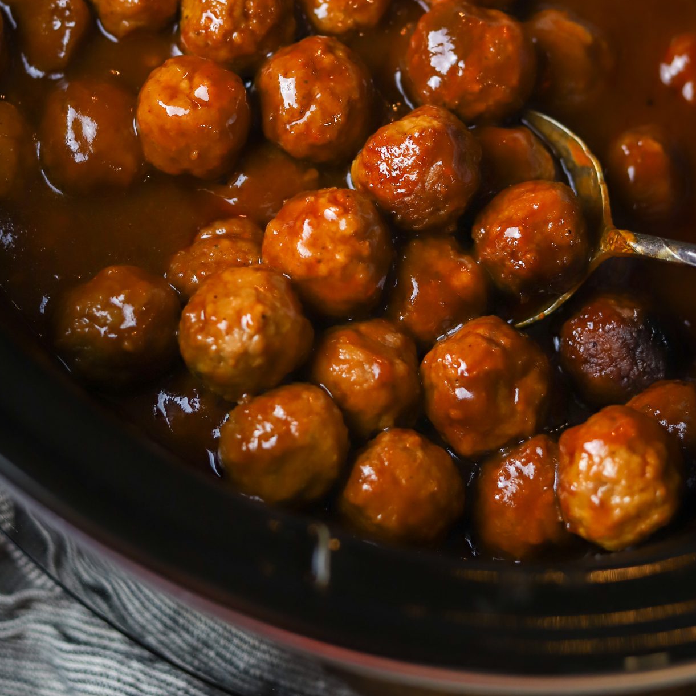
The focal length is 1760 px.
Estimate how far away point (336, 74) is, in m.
0.41
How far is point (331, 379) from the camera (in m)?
0.39
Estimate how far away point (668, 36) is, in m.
0.46
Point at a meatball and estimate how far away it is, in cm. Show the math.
Pixel: (618, 477)
Endpoints: (612, 550), (623, 406)
Apparent size = sqrt((623 - 612)^2 + (550 - 406)^2) = 144 px
Actual size: about 3.1 cm
Depth = focal length * actual size / apparent size = 1760 * 3.1 / 144 = 37.9 cm
